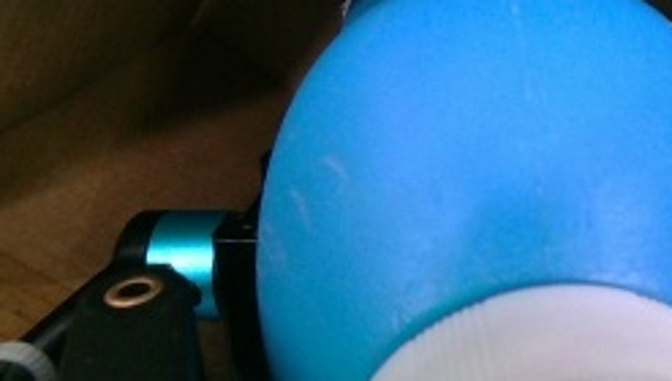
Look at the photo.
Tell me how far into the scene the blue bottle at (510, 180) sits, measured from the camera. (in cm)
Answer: The camera is 6.4 centimeters from the blue bottle at (510, 180).
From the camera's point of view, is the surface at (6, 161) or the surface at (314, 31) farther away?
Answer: I'd go with the surface at (314, 31).
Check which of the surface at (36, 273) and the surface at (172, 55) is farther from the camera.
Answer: That's the surface at (172, 55).
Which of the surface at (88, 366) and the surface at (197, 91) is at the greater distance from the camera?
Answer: It would be the surface at (197, 91).
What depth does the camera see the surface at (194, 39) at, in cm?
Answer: About 20.2 centimeters from the camera.
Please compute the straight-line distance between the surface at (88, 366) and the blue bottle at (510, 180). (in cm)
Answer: roughly 5.0 centimeters
